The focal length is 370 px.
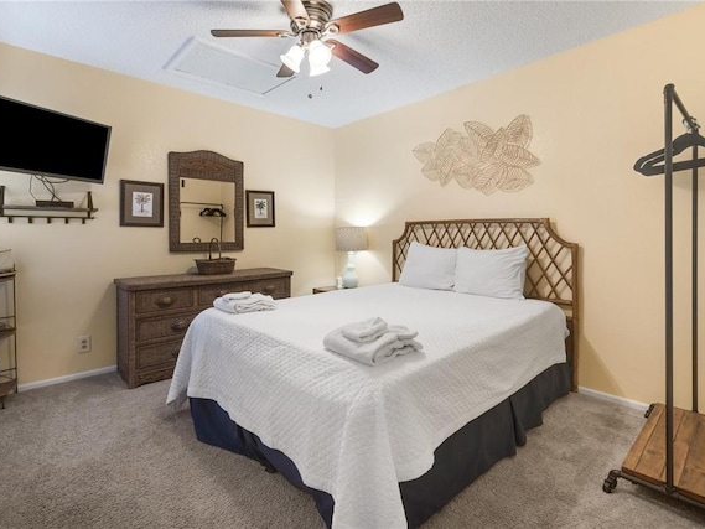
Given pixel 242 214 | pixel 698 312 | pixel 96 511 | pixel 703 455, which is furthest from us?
pixel 242 214

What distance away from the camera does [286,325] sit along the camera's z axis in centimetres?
190

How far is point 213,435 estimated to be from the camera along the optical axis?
6.51ft

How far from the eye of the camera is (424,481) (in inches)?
56.3

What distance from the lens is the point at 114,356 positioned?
3068mm

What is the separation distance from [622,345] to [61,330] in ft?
13.6

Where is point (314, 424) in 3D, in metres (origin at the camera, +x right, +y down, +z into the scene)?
(-0.14, 0.58, 1.32)

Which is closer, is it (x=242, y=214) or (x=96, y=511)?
(x=96, y=511)

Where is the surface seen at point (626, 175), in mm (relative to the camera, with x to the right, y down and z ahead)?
(1807, -591, 2487)

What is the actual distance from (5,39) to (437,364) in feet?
11.5

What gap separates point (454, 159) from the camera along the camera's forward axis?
11.2ft

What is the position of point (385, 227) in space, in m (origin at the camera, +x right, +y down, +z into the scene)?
(0.37, -0.42, 4.10)

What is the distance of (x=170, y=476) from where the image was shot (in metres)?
1.73

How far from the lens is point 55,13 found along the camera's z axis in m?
2.17

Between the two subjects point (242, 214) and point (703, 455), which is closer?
point (703, 455)

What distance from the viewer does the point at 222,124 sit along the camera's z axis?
3.62m

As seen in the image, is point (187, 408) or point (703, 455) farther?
point (187, 408)

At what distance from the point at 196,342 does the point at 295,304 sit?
663mm

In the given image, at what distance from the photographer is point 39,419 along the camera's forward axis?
2221 millimetres

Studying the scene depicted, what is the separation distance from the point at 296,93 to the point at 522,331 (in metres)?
2.86

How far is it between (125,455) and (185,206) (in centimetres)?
221

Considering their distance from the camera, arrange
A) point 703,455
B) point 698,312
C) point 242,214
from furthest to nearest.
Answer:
point 242,214 > point 698,312 > point 703,455

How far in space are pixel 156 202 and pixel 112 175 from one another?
396mm
